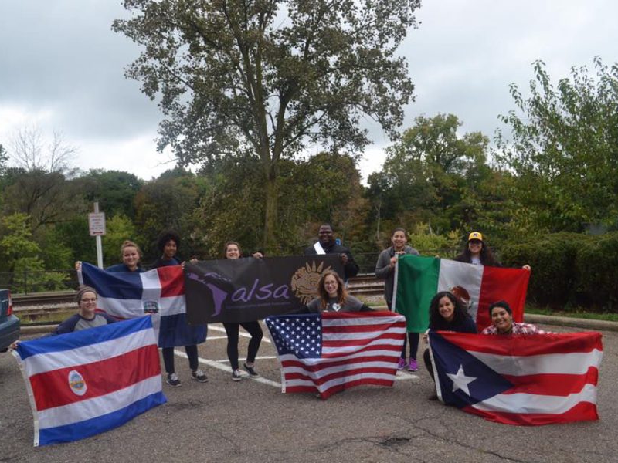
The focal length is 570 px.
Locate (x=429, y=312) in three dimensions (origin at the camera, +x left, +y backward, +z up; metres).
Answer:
(-1.47, -6.97, -0.99)

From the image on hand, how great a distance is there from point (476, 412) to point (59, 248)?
154 feet

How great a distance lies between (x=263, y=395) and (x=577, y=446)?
3.29 m

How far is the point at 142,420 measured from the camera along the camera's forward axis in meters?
5.79

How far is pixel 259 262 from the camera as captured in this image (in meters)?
7.68

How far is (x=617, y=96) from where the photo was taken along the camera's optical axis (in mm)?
14790

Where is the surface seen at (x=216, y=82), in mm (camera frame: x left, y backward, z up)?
(3670, -22689, 5944)

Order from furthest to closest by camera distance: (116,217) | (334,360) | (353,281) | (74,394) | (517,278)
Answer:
1. (116,217)
2. (353,281)
3. (517,278)
4. (334,360)
5. (74,394)

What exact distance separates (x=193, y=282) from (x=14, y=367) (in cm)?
338

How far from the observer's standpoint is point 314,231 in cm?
4235

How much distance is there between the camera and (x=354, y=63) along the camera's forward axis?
2277 centimetres

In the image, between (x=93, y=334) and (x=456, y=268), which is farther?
(x=456, y=268)

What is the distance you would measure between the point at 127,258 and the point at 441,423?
4.22 metres

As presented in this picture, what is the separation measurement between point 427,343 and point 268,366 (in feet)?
8.76

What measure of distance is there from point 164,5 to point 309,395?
1879 centimetres

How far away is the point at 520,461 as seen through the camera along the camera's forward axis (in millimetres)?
4487

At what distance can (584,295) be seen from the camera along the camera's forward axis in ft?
36.8

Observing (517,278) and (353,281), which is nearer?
(517,278)

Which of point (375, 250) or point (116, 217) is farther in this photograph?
point (116, 217)

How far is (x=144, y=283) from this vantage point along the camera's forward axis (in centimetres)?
727

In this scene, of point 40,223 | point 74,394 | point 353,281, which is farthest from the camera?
point 40,223

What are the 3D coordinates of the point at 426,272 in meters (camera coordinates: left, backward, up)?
(-1.59, -7.77, -0.56)

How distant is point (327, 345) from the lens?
21.5 feet
